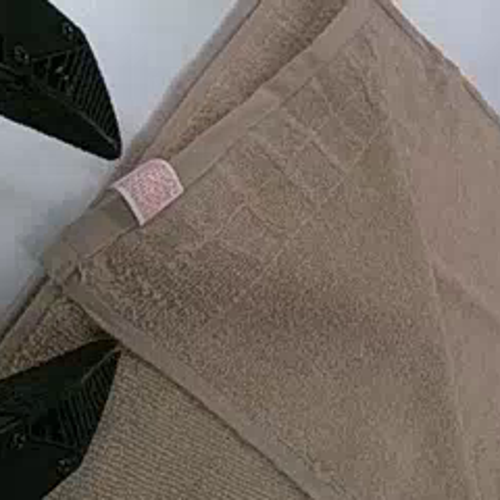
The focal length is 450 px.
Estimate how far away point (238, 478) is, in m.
0.214
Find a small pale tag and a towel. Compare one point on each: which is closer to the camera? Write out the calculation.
Small pale tag: at (151, 186), depth ≈ 21.1 cm
Towel: at (317, 298), depth ≈ 25.5 cm
Compare the depths: 21.1 < 25.5
Closer to the camera: small pale tag
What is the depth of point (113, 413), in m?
0.193
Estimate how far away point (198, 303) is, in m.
0.220
